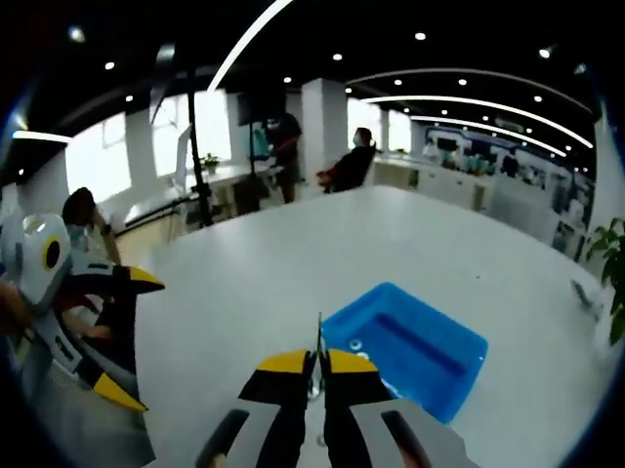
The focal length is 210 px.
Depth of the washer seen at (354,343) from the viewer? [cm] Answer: 24.1
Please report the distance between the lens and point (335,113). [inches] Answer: 130.9
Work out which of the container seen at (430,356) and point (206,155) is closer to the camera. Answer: container seen at (430,356)
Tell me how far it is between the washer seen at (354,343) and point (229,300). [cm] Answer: 21.4
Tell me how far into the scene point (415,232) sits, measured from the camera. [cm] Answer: 53.2
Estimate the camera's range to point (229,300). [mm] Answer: 322
